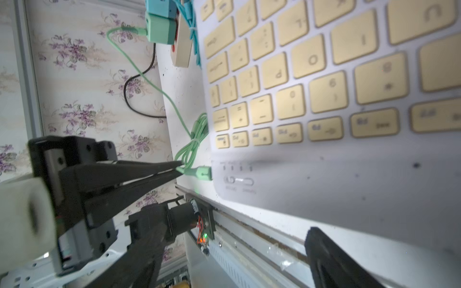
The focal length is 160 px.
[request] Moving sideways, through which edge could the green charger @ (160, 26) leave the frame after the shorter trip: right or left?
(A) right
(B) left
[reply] B
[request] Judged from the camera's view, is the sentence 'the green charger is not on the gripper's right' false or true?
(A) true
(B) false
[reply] A
